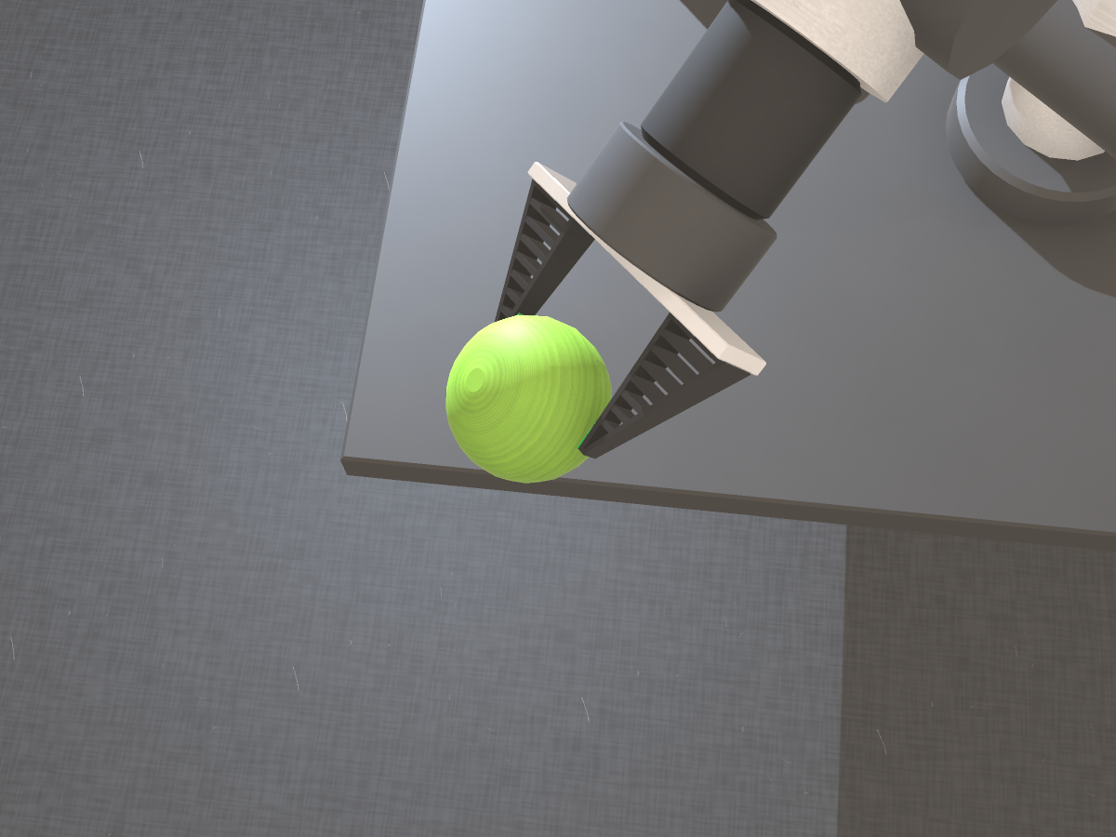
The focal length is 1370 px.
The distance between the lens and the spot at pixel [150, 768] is 166.5 centimetres.
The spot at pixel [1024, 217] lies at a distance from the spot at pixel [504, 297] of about 44.7 centimetres.
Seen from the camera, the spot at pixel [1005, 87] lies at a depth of 84.9 centimetres.
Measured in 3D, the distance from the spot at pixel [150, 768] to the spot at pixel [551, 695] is 49.7 centimetres.
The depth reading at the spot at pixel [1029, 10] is 47.0 centimetres.
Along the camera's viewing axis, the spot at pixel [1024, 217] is 84.9 centimetres out.
